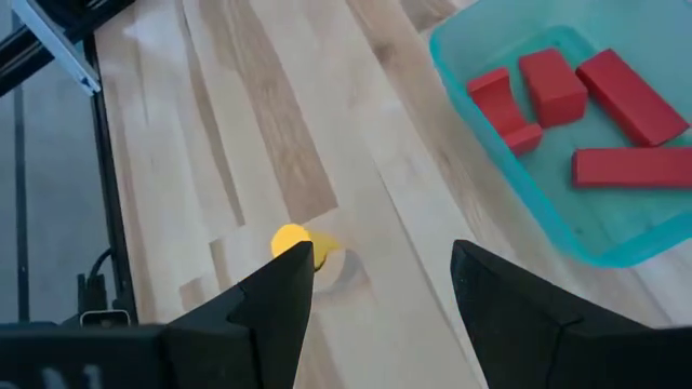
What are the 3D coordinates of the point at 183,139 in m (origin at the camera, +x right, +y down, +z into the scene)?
(-0.186, -0.062, 0.382)

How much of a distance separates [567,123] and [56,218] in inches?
21.61

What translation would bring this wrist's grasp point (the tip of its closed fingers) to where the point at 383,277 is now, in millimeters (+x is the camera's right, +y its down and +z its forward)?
(14, 45, 166)

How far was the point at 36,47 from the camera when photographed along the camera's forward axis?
51.0 cm

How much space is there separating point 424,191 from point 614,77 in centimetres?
15.4

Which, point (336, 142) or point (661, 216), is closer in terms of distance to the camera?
point (661, 216)

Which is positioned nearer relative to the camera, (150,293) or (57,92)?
(150,293)

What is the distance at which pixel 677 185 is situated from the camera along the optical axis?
0.708 ft

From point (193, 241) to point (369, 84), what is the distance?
229 mm

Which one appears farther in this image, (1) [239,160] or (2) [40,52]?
(2) [40,52]

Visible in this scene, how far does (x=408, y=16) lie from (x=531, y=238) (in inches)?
8.95

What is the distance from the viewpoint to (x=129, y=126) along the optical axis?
1.368ft

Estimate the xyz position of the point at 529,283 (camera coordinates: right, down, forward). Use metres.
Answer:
(0.038, 0.019, 0.074)

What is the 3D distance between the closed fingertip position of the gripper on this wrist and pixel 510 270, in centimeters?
3.9

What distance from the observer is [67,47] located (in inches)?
17.22

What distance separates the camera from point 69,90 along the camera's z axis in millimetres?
475

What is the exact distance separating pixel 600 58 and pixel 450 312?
0.212m

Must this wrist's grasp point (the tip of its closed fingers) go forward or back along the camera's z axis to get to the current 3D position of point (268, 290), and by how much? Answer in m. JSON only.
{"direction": "back", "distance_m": 0.038}

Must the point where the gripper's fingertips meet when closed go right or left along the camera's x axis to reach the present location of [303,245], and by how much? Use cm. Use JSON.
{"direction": "left", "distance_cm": 2.5}

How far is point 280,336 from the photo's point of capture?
73mm

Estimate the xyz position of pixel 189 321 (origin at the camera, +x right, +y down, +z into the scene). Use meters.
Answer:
(-0.027, 0.021, 0.058)

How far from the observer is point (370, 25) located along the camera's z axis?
13.35 inches

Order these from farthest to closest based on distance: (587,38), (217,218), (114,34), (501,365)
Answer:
(114,34)
(217,218)
(587,38)
(501,365)

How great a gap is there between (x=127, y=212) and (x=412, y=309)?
326 millimetres

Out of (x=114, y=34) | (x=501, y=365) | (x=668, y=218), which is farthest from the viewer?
(x=114, y=34)

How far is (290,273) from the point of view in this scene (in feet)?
0.263

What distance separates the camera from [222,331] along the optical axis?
0.055m
